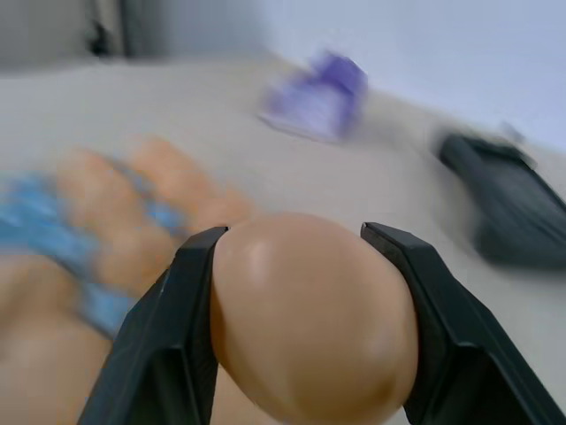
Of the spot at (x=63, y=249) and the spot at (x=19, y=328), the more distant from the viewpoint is the spot at (x=63, y=249).
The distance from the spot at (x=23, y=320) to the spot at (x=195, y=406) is 12.2 cm.
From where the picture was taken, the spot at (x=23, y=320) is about 14.3 cm away.
